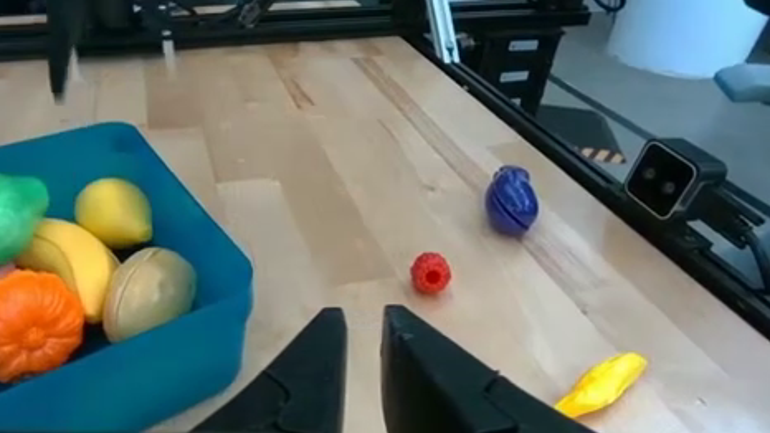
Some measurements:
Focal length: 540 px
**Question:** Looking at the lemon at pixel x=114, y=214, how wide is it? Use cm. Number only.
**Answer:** 4.3

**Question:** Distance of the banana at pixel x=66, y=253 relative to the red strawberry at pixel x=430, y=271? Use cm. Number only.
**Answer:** 19.8

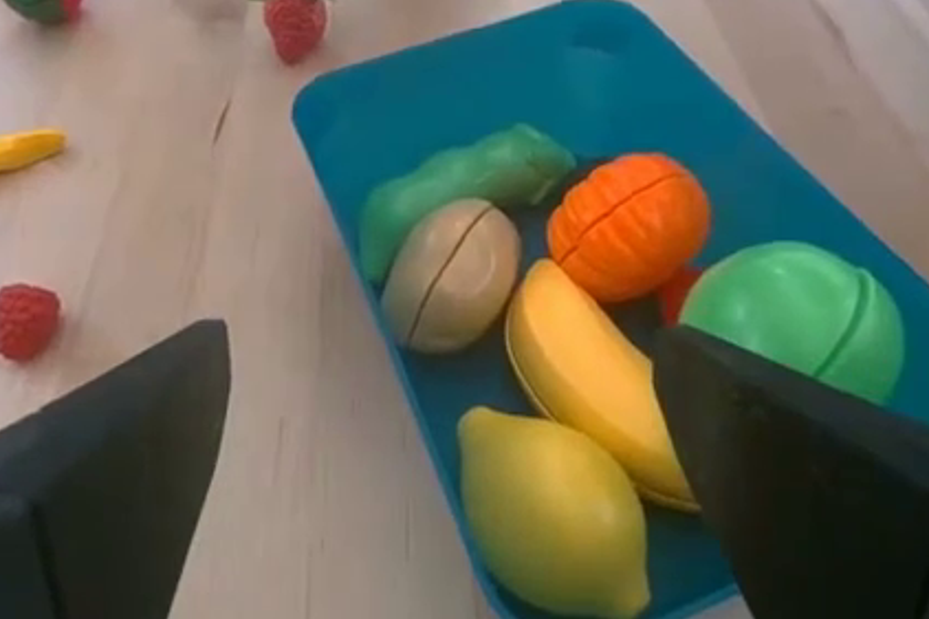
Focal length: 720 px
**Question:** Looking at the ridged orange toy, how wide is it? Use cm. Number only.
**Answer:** 5.1

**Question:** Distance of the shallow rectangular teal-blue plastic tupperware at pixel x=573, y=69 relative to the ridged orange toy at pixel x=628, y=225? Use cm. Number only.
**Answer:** 7.7

